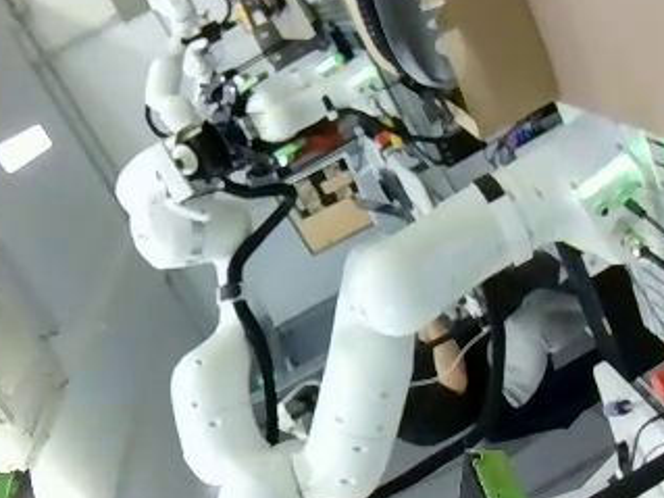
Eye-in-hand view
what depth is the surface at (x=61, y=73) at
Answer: 564 centimeters.
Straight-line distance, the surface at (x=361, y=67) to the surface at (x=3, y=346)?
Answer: 182 centimeters.
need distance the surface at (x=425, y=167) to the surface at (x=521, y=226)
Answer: 183 centimeters.
